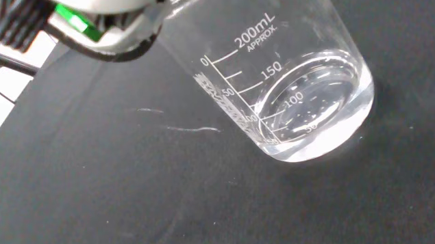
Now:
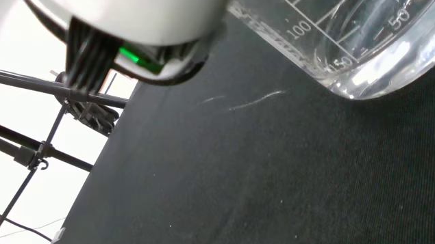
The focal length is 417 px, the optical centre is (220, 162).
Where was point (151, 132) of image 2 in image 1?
[75, 120]
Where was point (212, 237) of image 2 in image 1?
[152, 240]
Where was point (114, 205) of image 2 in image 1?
[33, 186]
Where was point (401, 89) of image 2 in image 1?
[304, 163]
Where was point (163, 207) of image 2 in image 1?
[98, 202]
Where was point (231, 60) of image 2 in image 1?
[168, 77]
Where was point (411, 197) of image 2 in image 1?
[303, 240]
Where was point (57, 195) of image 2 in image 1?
out of view
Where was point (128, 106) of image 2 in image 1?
[40, 78]
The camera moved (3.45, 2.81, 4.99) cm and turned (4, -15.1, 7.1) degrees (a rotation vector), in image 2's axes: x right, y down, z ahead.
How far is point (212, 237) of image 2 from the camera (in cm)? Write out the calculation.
Match in image 1: (152, 240)
Lens distortion: small
Corrected for the turn = (152, 240) rotated by (-4, 15.1, -7.1) degrees = (274, 271)
Parallax in x = 274 − 212 = 62 px
Pixels from centre = 274 − 220 = 54 px
Depth = (focal length × move right − pixels from centre × move ahead) ÷ parallax = (417 × 3.45 − 54 × 4.99) ÷ 62 = (1438.65 − 269.46) ÷ 62 = 1169.19 ÷ 62 = 18.9 cm
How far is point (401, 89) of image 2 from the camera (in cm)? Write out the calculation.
Match in image 1: (304, 163)
Lens distortion: small
Corrected for the turn = (304, 163) rotated by (-4, 15.1, -7.1) degrees = (429, 175)
Parallax in y = 175 − 89 = 86 px
Pixels from centre = 175 − 162 = 13 px
Depth = (focal length × move down − pixels from centre × move ahead) ÷ parallax = (417 × 2.81 − 13 × 4.99) ÷ 86 = (1171.77 − 64.87) ÷ 86 = 1106.9 ÷ 86 = 12.9 cm
